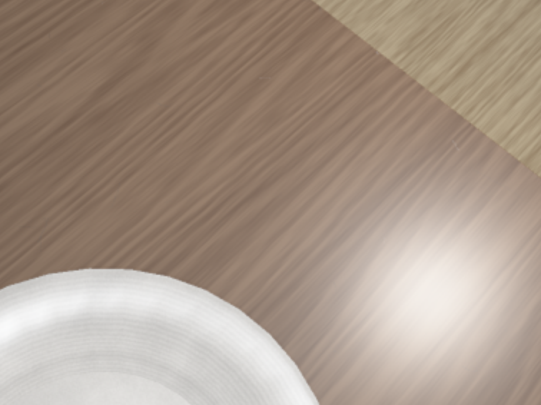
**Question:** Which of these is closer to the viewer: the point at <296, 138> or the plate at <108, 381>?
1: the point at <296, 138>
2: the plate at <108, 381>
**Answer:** 2

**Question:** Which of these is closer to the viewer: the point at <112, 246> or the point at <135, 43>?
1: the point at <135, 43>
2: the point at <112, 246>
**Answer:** 2

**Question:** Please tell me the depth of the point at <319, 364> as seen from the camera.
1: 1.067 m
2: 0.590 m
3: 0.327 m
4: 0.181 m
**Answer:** 3

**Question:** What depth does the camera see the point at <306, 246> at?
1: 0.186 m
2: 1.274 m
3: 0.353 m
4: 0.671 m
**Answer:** 3

